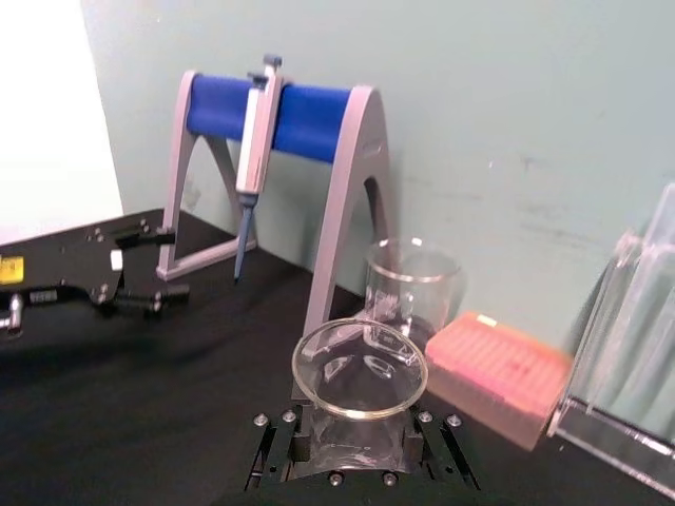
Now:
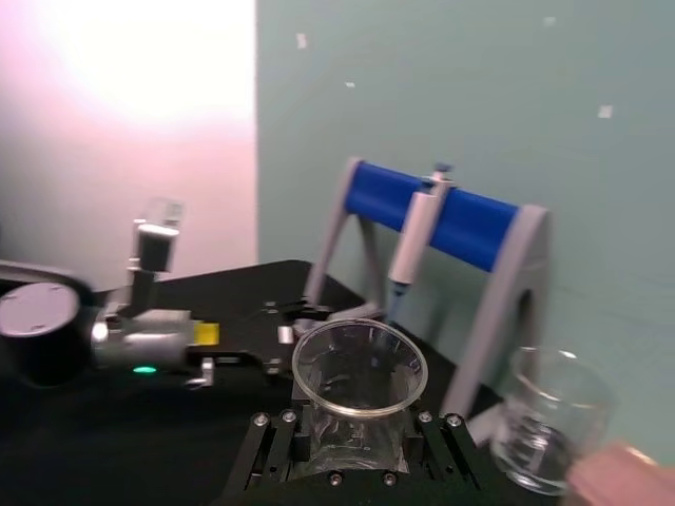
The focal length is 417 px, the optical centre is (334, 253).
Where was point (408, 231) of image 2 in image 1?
[247, 134]
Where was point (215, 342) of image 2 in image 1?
[20, 277]
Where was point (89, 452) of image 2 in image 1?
out of view
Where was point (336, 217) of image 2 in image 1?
[180, 140]
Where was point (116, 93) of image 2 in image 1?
out of view
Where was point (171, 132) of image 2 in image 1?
out of view
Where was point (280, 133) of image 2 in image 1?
[116, 65]
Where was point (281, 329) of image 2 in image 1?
[113, 255]
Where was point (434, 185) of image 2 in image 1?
[265, 79]
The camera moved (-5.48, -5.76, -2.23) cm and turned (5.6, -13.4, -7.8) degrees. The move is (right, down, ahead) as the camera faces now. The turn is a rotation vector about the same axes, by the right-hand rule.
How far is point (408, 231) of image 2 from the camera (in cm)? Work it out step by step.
Same point in image 1: (247, 134)
Lens distortion: small
Without the rotation = (247, 134) rotated by (-5.6, 13.4, 7.8) degrees = (360, 175)
Parallax in y = 175 - 231 = -56 px
Pixels from centre = 175 - 253 = -78 px
Depth = (focal length × move down - pixels from centre × move ahead) / parallax = (417 × (-5.76) - (-78) × (-2.23)) / (-56) = (-2401.92 - 173.94) / (-56) = -2575.86 / (-56) = 46.0 cm
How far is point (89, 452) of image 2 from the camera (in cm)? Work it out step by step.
Same point in image 1: out of view, so can't triangulate
Estimated depth ≈ 42.0 cm
